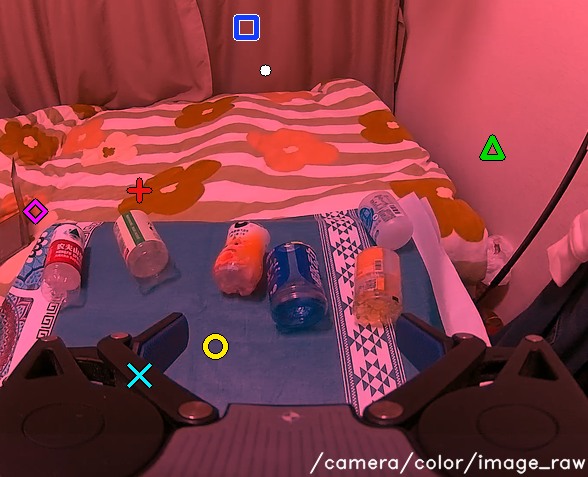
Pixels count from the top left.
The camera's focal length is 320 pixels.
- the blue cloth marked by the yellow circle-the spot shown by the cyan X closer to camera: the spot shown by the cyan X
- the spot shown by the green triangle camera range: 83.0 cm
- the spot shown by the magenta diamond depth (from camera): 84.4 cm
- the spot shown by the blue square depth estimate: 127.7 cm
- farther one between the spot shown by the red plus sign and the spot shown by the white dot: the spot shown by the white dot
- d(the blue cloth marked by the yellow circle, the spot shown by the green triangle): 93.6 cm
